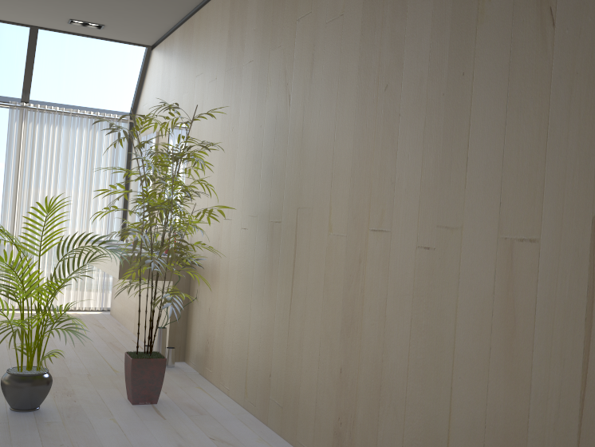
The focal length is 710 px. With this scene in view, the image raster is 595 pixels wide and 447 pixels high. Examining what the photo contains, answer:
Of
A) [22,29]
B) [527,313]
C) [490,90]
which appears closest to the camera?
[527,313]

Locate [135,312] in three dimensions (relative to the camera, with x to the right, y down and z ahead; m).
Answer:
(-1.45, 0.79, 6.32)

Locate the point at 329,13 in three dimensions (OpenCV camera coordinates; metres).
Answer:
(0.16, -1.02, 3.43)

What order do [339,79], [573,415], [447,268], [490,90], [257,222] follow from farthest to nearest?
[257,222] → [339,79] → [447,268] → [490,90] → [573,415]

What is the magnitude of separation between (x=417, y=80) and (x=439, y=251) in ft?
2.22

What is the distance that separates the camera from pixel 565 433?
1.93m

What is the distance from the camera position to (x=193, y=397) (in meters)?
4.28

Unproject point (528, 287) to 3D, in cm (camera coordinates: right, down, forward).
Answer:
(68, 19, 209)

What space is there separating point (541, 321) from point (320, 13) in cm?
209

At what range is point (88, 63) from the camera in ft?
55.9

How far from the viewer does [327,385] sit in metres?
3.20

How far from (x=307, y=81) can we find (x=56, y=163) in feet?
14.6

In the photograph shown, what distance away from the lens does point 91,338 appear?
5989mm

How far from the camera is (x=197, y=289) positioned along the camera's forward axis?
16.6ft

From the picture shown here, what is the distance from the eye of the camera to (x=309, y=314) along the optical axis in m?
3.42

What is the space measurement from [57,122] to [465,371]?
19.6 ft

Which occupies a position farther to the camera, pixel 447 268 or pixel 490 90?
pixel 447 268

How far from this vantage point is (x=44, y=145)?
23.6 feet

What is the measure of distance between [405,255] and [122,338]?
3964 mm

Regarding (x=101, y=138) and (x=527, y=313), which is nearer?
(x=527, y=313)

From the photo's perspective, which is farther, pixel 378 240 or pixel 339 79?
pixel 339 79

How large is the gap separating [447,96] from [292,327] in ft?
5.09

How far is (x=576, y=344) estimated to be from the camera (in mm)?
1913
